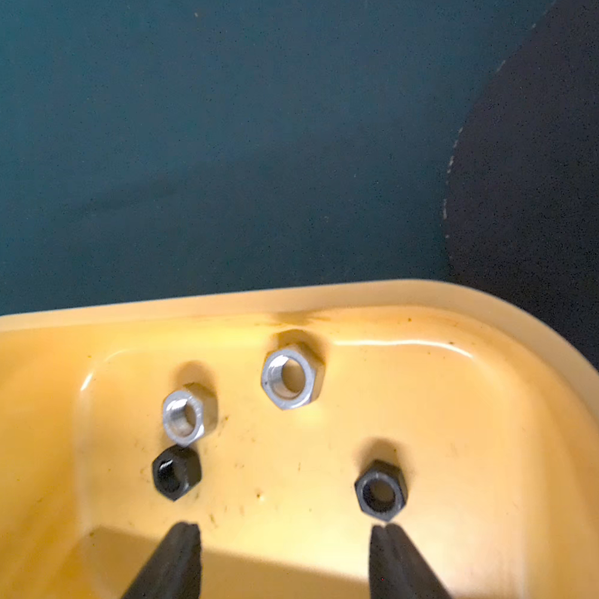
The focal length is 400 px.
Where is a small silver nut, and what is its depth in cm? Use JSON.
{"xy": [293, 366], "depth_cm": 16.5}
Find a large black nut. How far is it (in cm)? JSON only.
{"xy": [381, 486], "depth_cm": 15.3}
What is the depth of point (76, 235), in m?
0.238
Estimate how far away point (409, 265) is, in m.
0.163
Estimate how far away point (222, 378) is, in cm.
18.8
